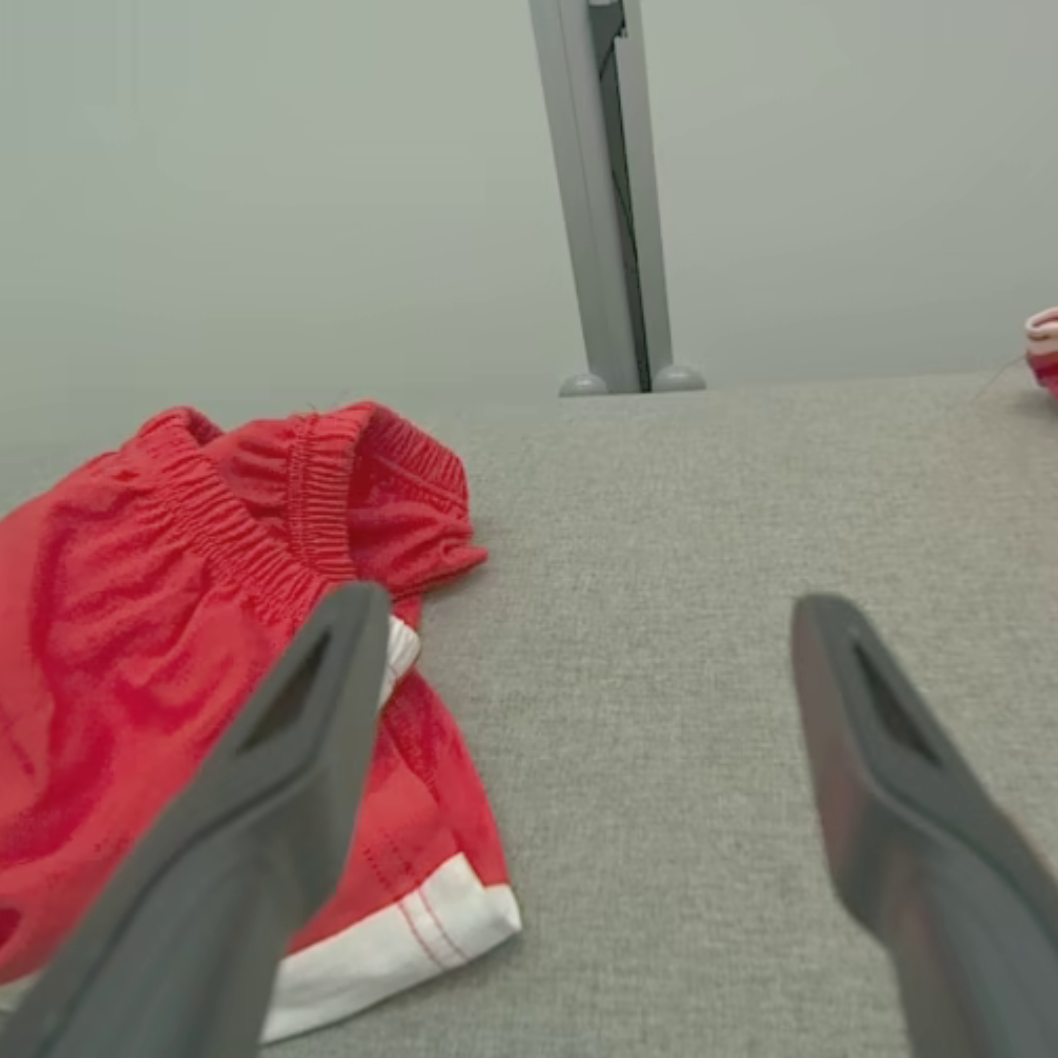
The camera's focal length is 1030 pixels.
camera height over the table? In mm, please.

204 mm

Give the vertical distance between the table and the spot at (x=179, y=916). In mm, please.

147 mm

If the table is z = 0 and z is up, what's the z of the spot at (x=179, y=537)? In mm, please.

64 mm

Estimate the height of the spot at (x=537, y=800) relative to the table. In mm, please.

0 mm

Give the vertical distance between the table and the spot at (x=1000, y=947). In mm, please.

136 mm

